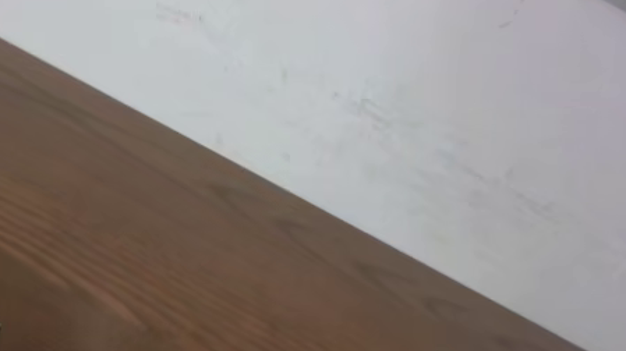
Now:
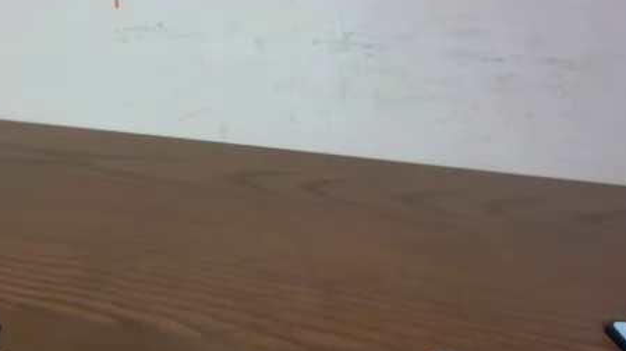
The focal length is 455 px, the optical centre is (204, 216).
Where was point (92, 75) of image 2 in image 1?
[116, 38]
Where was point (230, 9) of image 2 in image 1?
[272, 33]
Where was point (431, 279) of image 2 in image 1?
[363, 349]
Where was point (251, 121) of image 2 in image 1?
[248, 143]
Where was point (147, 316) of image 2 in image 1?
[100, 293]
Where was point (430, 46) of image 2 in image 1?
[429, 141]
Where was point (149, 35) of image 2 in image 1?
[187, 24]
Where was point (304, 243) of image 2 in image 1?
[263, 275]
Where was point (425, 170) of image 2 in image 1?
[383, 248]
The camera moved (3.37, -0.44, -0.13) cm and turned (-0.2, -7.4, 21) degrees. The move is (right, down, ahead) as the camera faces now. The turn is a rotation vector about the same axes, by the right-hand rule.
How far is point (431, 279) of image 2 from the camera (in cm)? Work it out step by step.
Match in image 1: (363, 349)
Lens distortion: small
Without the rotation = (363, 349) rotated by (0.2, 7.4, -21) degrees = (471, 275)
Shift in x = 471 − 431 = 40 px
Pixels from centre = 471 − 204 = 267 px
Depth = (focal length × move right − pixels from centre × move ahead) / shift = (455 × 3.37 − 267 × (-0.13)) / 40 = (1533.35 − (-34.71)) / 40 = 1568.06 / 40 = 39.2 cm
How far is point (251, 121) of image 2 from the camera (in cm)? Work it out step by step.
Match in image 1: (248, 143)
Lens distortion: small
Without the rotation = (248, 143) rotated by (0.2, 7.4, -21) degrees = (277, 118)
Shift in x = 277 − 251 = 26 px
Pixels from centre = 277 − 204 = 73 px
Depth = (focal length × move right − pixels from centre × move ahead) / shift = (455 × 3.37 − 73 × (-0.13)) / 26 = (1533.35 − (-9.49)) / 26 = 1542.84 / 26 = 59.3 cm
